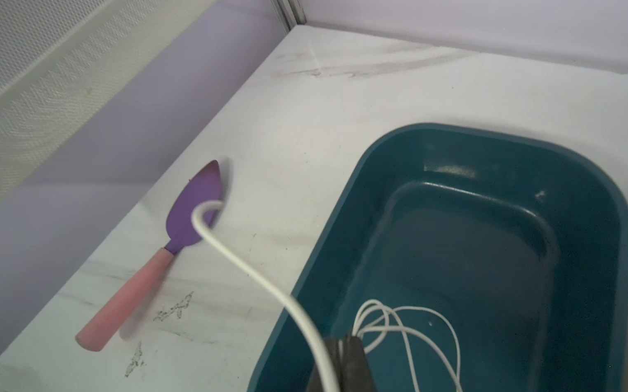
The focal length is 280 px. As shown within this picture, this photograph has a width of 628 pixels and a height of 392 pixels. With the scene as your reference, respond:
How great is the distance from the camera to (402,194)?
252 mm

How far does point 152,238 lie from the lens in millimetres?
364

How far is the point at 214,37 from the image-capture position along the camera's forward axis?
1.449ft

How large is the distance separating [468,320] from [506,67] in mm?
256

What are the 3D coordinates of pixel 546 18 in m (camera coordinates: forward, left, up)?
(0.266, -0.243, 0.174)

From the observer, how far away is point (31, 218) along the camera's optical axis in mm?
382

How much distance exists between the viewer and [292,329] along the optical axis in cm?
18.9

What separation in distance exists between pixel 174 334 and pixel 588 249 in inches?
13.50

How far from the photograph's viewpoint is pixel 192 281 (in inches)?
12.17

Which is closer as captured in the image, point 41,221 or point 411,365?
point 411,365

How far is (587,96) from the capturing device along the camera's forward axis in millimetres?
236

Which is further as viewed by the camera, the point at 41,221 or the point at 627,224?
the point at 41,221

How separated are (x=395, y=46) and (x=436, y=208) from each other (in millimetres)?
237

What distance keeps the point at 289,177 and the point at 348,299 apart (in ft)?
0.491

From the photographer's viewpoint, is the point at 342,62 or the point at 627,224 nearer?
the point at 627,224

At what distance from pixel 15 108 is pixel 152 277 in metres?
0.175

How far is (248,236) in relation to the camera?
0.309 meters

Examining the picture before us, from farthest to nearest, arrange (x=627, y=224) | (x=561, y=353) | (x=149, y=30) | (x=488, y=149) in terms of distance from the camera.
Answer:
(x=149, y=30), (x=488, y=149), (x=561, y=353), (x=627, y=224)

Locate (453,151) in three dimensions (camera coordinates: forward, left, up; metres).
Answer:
(0.211, -0.112, 0.034)

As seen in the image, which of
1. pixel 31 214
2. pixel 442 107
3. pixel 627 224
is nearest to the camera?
pixel 627 224

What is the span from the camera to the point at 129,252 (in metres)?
0.369

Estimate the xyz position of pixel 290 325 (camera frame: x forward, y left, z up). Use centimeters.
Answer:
(18.6, 1.5, -7.9)

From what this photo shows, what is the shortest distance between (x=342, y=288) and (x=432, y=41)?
34.1 cm
